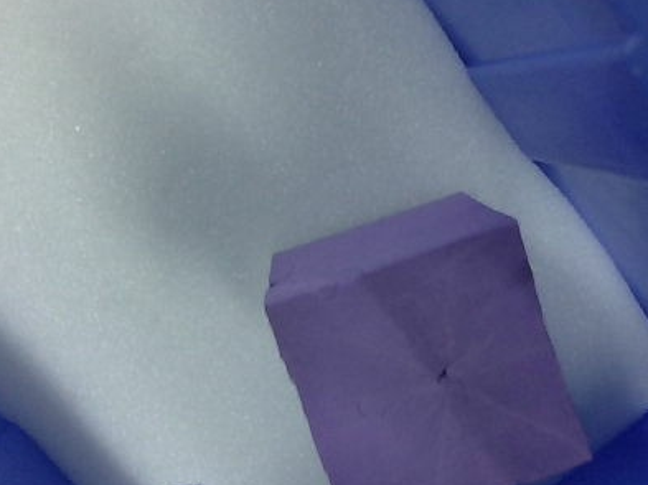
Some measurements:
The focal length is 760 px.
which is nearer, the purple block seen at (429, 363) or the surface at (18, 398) the purple block seen at (429, 363)
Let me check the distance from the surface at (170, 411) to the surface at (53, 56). 4.3in
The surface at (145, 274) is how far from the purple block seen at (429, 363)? 3.8in
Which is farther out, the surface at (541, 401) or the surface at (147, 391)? the surface at (147, 391)
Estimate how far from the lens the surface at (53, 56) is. 8.5in
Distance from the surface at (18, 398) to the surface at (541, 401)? 6.0in
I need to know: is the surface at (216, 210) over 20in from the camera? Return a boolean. false
